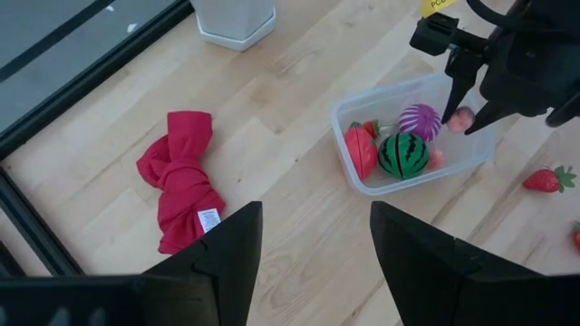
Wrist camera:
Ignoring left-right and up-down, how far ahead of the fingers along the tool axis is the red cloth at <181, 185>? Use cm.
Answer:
Close to 22.7 centimeters.
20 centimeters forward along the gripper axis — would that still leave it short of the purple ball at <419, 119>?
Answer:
Yes
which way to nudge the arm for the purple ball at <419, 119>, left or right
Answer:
Going by the photo, right.
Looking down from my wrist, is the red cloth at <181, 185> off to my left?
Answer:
Yes
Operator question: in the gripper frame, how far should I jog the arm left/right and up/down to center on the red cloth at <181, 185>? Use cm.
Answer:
You'd move 14.4 centimeters left and 8.7 centimeters down.
